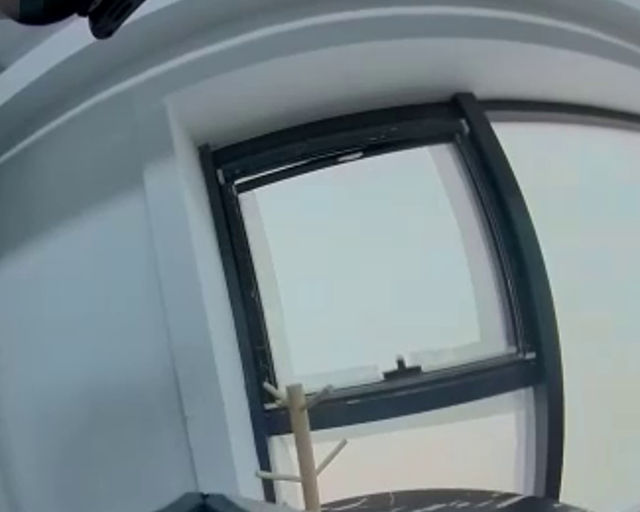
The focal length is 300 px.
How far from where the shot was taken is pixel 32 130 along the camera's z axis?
2.348ft

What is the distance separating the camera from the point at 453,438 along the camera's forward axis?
2.802ft

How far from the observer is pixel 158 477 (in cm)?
46.6

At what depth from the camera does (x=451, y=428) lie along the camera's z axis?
0.861 m

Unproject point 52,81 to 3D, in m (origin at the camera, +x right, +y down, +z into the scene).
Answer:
(-0.739, -0.619, 0.666)

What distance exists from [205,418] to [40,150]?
3.200 ft

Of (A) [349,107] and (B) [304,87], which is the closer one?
(B) [304,87]

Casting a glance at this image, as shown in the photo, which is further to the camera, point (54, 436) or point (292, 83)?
point (292, 83)

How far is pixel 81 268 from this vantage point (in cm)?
59.0

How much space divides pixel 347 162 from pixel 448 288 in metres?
0.502

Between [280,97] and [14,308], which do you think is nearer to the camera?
[14,308]

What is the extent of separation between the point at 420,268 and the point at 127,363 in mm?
905

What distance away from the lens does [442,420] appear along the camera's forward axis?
865mm

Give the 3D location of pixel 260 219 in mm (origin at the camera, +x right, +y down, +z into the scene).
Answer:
(-191, -126, 1017)

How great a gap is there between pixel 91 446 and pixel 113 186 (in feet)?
2.242

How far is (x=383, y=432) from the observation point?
841 mm

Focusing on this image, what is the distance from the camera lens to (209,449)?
0.485 meters

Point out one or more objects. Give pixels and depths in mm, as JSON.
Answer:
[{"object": "mug tree", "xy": [306, 449], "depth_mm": 319}]
